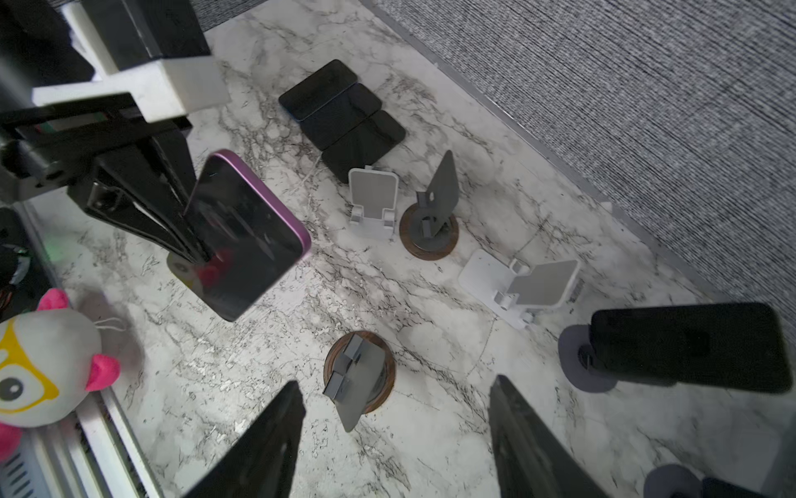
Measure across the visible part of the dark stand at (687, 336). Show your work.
Actual size ≈ 7.1 cm
Edges: (684, 382), (690, 305)
Size in the image = sqrt((690 - 684)^2 + (382 - 305)^2) = 77 px
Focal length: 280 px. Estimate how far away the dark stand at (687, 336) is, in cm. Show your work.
Distance = focal length * actual size / size in the image = 280 * 7.1 / 77 = 25.8 cm
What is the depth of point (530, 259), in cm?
43.3
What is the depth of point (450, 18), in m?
0.542
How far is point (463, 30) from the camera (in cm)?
53.5
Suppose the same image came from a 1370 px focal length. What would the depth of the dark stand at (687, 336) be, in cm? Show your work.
Distance = focal length * actual size / size in the image = 1370 * 7.1 / 77 = 126.3 cm
